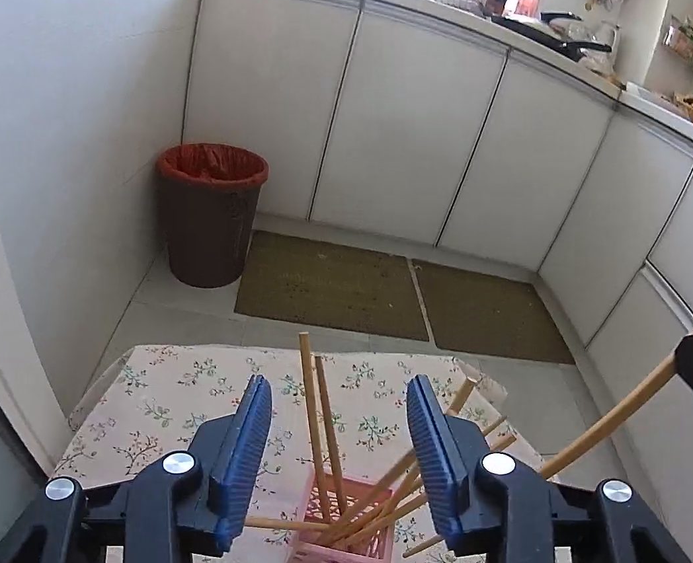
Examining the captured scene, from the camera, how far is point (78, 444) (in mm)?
343

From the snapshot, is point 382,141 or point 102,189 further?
point 382,141

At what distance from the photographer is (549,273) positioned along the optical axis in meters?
1.266

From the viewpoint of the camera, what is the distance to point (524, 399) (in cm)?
93.5

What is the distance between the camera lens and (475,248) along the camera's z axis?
1.276m

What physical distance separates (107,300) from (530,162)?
116.2 cm

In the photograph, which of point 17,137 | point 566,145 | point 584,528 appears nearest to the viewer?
point 584,528

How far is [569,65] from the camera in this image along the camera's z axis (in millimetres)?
892

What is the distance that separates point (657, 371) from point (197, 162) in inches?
40.69

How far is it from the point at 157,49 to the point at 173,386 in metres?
0.672

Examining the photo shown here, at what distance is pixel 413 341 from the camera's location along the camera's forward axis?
3.331ft

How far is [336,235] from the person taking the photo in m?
1.243

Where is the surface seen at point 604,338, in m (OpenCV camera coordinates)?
(0.710, 0.155, 0.955)

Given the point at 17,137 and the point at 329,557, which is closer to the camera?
the point at 329,557

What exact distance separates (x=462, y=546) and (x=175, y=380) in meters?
0.450

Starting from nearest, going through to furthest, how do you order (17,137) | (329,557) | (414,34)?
1. (329,557)
2. (17,137)
3. (414,34)

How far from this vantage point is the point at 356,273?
1.190 metres

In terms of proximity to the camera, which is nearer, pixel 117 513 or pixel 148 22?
pixel 117 513

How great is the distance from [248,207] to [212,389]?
1.799ft

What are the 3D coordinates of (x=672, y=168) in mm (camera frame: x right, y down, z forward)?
(818, -288, 751)

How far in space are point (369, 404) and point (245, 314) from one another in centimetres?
54.0

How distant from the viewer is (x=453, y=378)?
0.551 m

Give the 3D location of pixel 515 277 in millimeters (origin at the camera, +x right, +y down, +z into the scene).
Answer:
(603, -14, 1371)
